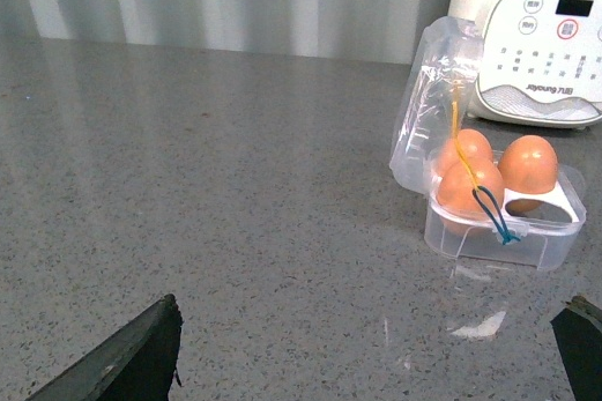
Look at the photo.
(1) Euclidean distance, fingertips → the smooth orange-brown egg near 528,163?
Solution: 26.5 centimetres
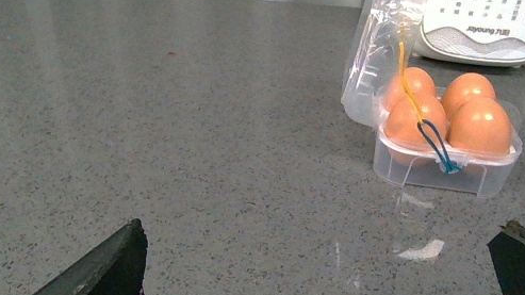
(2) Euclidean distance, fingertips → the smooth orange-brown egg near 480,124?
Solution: 22.5 centimetres
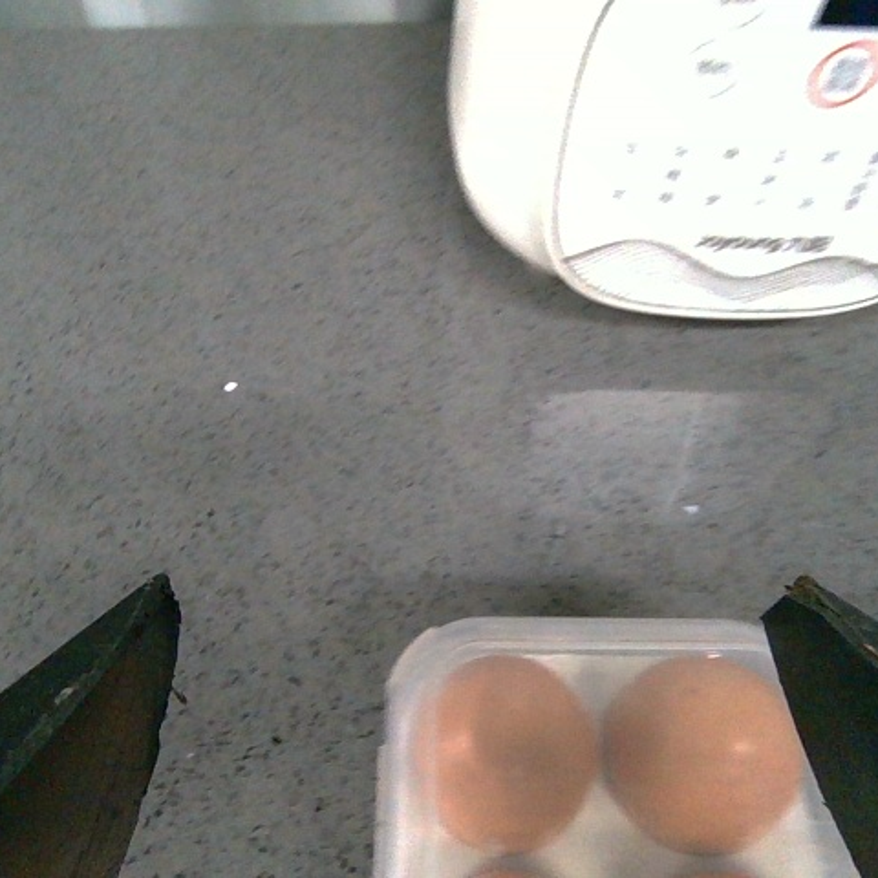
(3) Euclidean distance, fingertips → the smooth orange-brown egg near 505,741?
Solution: 5.8 centimetres
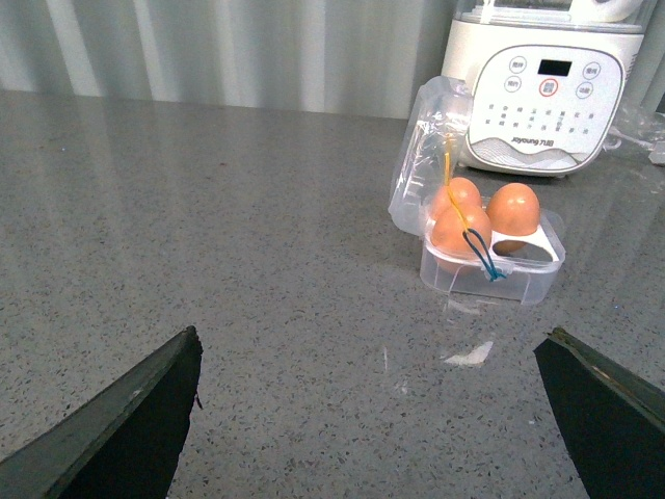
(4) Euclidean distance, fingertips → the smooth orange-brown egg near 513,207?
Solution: 26.6 centimetres
